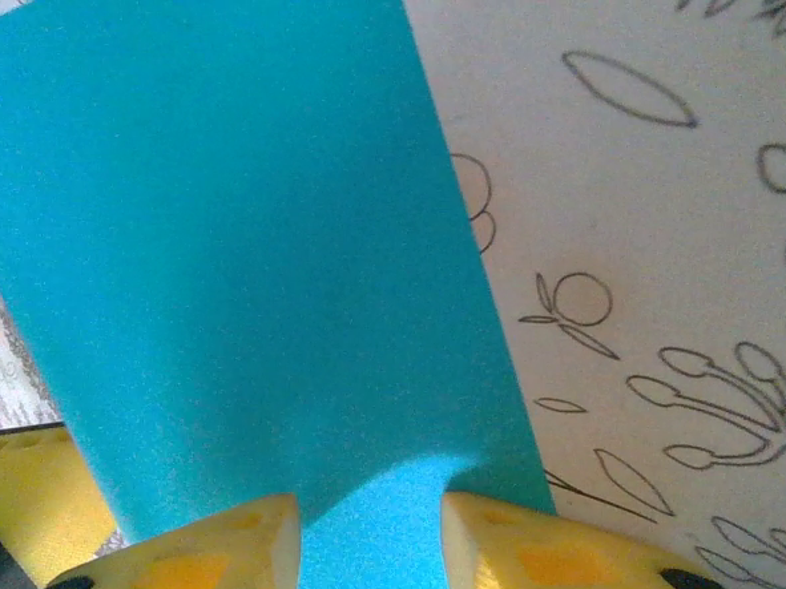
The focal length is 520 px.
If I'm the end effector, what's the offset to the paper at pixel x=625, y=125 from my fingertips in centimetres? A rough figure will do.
Right: 2 centimetres, up: 7 centimetres, back: 2 centimetres.
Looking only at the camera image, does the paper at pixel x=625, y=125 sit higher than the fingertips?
Yes.
